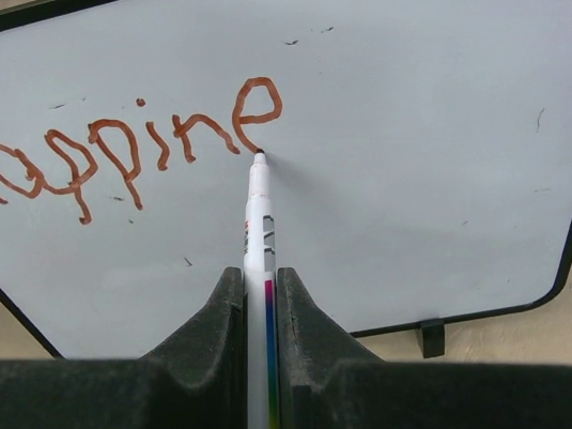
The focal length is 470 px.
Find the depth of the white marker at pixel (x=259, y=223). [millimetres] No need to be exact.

157mm

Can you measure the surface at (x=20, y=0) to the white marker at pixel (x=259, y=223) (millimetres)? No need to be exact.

354mm

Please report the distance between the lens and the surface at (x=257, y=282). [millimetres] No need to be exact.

126mm

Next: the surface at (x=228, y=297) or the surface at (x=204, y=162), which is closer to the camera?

the surface at (x=228, y=297)

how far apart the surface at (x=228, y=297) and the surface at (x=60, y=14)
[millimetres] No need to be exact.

114mm

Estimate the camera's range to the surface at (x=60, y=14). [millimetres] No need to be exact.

153mm

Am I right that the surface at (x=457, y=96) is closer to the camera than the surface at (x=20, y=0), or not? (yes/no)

yes

